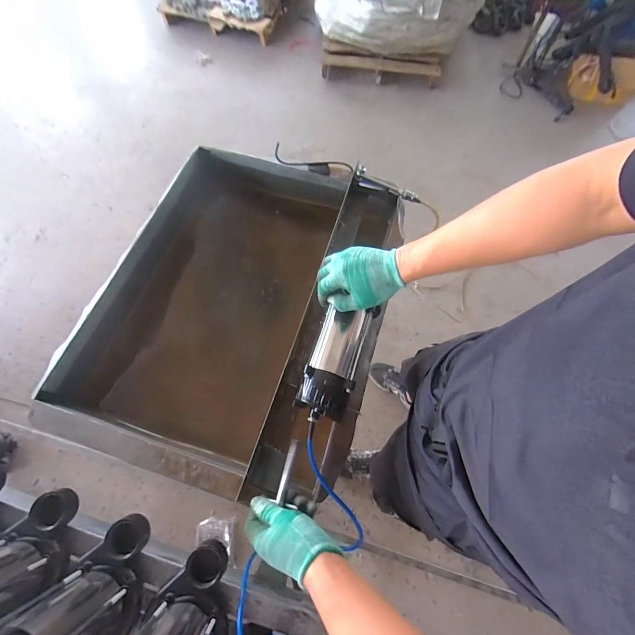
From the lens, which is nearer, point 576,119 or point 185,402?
point 185,402

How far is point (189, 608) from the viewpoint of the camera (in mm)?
434

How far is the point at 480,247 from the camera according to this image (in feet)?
1.272

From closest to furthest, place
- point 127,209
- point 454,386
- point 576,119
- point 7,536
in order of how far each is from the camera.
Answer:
point 454,386 → point 7,536 → point 127,209 → point 576,119

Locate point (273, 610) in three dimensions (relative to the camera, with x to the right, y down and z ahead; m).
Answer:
(-0.066, 0.442, 0.468)

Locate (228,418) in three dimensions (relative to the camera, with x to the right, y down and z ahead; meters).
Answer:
(-0.230, 0.259, 0.798)

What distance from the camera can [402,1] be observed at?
66.12 inches

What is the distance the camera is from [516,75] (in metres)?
2.000

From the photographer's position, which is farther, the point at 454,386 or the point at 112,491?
the point at 112,491

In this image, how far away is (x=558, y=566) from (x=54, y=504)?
2.089ft

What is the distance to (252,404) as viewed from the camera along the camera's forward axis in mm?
823

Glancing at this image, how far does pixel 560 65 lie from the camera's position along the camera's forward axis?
6.311 ft

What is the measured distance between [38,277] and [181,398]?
132.6 centimetres

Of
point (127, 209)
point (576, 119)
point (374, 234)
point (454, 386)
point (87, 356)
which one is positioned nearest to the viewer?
point (454, 386)

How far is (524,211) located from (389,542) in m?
1.244

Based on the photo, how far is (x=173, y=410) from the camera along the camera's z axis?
76.6 centimetres

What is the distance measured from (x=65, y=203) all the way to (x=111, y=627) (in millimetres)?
1856

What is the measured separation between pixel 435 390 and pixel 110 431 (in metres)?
0.562

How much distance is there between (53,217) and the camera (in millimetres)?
1592

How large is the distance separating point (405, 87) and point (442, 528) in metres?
2.509

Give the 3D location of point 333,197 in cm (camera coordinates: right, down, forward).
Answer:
(4.3, -32.9, 84.9)

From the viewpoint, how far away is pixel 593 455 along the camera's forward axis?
7.94 inches
